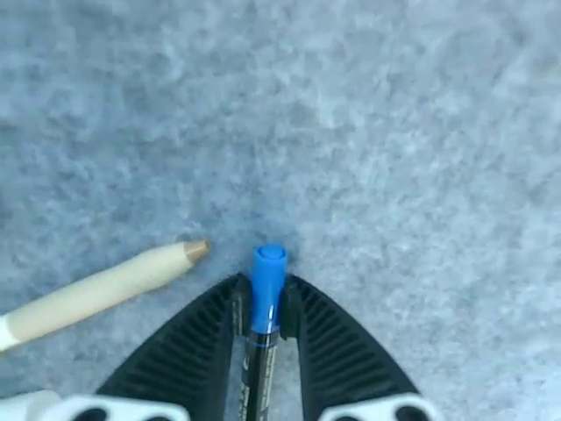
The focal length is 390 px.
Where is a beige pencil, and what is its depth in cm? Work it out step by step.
Position in the image: (106, 290)
Endpoints: (95, 274), (109, 307)
Size in pixels = √((109 − 95)² + (307 − 274)²) = 36 px
Actual size ≈ 1.1 cm
Depth = focal length × actual size ÷ size in pixels = 390 × 1.1 ÷ 36 = 11.9 cm
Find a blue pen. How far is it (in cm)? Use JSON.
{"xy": [269, 273], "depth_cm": 10.9}
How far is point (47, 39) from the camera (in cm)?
8.8
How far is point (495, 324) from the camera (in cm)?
13.0
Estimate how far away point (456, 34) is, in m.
0.087
